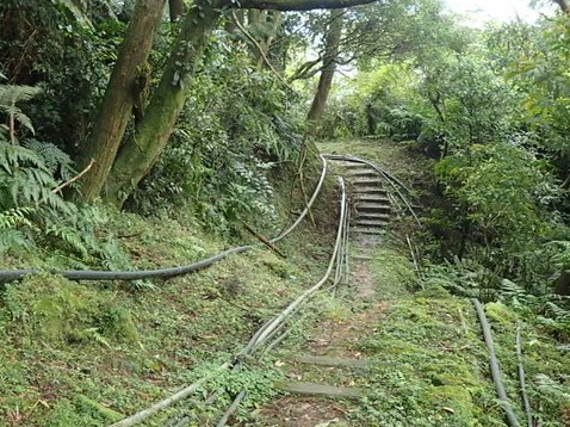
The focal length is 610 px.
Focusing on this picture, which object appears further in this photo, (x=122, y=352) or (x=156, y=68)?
(x=156, y=68)

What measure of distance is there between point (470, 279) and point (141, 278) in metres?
5.93

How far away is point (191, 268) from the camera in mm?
6317

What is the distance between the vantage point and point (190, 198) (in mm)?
8253

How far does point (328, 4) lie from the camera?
242 inches

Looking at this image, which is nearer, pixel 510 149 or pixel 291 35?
pixel 510 149

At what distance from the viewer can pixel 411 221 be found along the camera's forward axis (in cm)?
1359

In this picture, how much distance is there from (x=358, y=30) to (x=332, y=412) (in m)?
11.8

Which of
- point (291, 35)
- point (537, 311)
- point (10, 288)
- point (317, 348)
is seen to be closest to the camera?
point (10, 288)

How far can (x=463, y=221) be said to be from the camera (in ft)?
41.2

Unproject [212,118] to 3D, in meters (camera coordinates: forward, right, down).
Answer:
(8.99, -1.11, -1.43)

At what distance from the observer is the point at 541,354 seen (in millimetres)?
5767

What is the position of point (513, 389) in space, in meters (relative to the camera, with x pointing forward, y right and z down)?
(4.85, 1.70, 1.33)

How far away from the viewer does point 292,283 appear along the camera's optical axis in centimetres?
847

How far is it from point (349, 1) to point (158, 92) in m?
2.22

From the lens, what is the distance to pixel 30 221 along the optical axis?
15.5ft

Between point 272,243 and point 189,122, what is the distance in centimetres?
284

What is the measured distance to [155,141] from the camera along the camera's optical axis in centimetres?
649

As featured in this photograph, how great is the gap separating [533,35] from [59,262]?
32.4 feet

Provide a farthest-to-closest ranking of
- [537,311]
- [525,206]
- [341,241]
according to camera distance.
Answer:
[341,241] → [525,206] → [537,311]

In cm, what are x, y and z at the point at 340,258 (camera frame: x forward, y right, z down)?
(1101, 94, 79)

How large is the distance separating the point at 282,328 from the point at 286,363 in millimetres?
785

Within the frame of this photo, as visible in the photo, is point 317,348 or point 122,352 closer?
point 122,352
